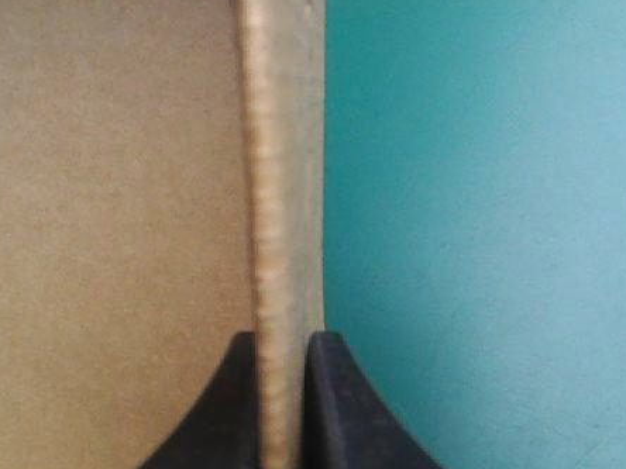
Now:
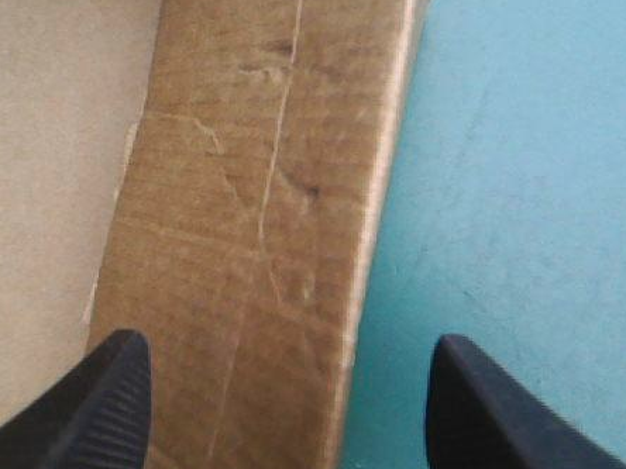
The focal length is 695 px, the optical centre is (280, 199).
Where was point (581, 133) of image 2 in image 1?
[519, 344]
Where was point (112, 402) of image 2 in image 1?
on the gripper
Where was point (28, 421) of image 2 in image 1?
on the gripper
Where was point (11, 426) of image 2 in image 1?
on the gripper
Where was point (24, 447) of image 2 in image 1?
on the gripper
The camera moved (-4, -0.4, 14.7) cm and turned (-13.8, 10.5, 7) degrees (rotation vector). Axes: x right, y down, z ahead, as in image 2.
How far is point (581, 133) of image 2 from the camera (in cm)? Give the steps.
Match in image 1: (519, 344)
Lens distortion: small
Corrected for the turn = (519, 344) rotated by (13.8, -10.5, -7) degrees = (386, 151)
Disparity in x = 386 − 581 = -195 px
Pixels from centre = 386 − 280 = 106 px
Depth = (focal length × move right − pixels from centre × move ahead) ÷ disparity = (695 × (-4) − 106 × 14.7) ÷ (-195) = (-2780 − 1558.2) ÷ (-195) = -4338.2 ÷ (-195) = 22.2 cm
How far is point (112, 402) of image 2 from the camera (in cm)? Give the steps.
Match in image 1: it moves with the camera, so can't triangulate
Depth ≈ 9.8 cm
